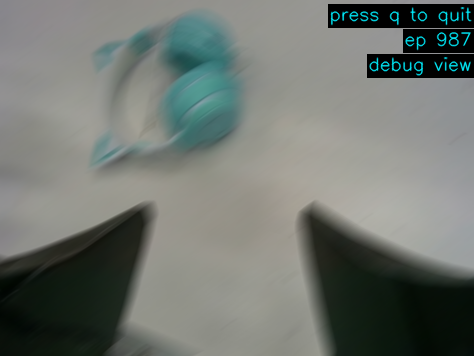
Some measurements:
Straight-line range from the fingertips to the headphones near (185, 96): 18 cm.
